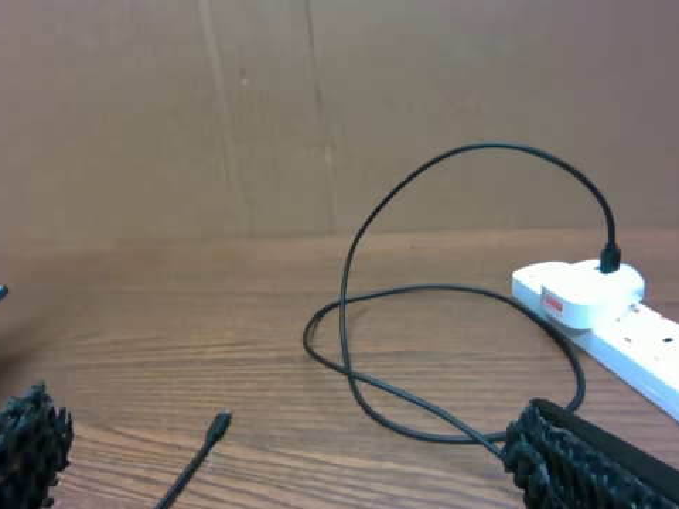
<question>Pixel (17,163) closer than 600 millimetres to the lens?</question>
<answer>No.</answer>
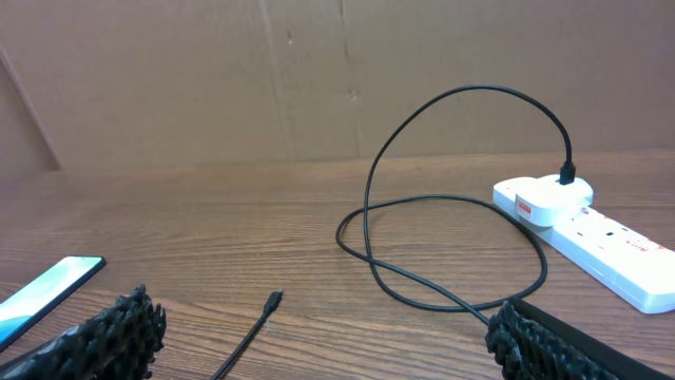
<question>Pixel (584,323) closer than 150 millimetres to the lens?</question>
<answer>No.</answer>
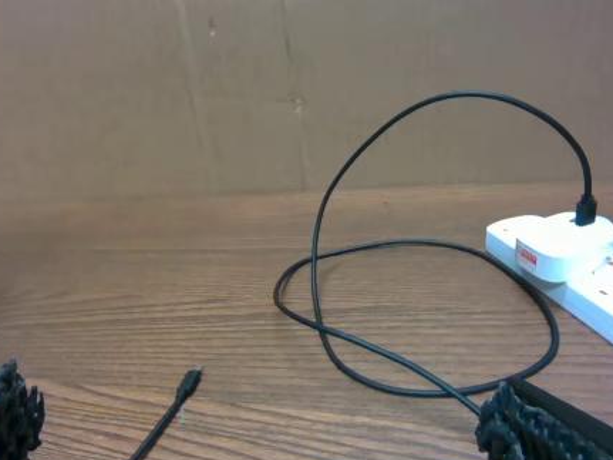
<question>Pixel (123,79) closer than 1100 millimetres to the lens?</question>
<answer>Yes.</answer>
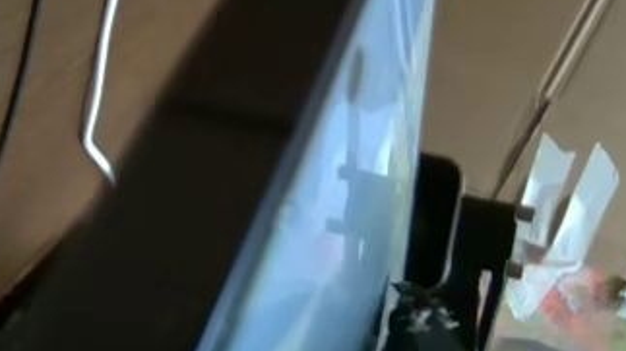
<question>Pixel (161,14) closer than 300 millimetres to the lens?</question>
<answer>No.</answer>
